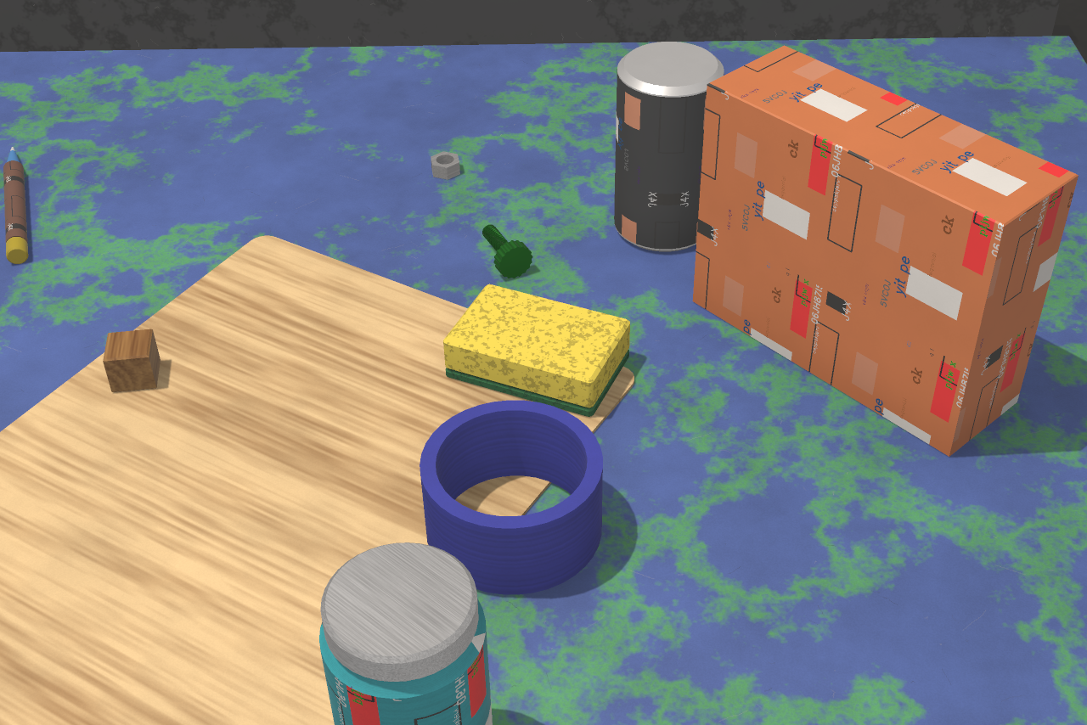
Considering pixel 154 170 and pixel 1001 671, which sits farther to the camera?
pixel 154 170

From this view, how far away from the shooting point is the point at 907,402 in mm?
775

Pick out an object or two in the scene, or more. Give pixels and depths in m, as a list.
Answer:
- marker (14,210): 0.947 m

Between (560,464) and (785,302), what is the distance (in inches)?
6.85

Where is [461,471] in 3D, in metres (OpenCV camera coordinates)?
(-0.043, 0.058, 0.742)

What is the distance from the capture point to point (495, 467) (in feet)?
2.476

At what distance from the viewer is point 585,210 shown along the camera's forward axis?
96.0 centimetres

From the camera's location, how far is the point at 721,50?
3.716ft

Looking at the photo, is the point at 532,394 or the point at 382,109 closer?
the point at 532,394

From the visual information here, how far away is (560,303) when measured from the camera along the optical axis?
83.1 cm

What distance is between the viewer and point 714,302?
2.832 ft

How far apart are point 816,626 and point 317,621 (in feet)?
0.800

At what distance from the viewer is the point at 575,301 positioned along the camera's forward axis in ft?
2.894

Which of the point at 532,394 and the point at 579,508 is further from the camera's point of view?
the point at 532,394

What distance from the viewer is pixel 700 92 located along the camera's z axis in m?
0.845

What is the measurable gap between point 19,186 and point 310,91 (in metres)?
0.236

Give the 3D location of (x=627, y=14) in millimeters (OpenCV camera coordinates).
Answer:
(73, -299, 1202)

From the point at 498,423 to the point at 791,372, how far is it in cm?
19.5
